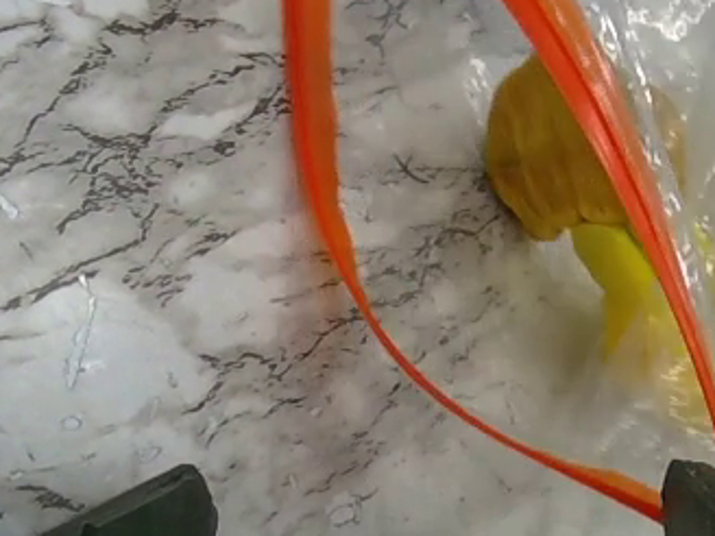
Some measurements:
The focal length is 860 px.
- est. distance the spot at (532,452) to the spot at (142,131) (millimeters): 114
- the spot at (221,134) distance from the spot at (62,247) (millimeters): 42
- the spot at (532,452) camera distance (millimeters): 206
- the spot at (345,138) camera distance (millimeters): 202
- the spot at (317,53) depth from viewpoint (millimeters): 203
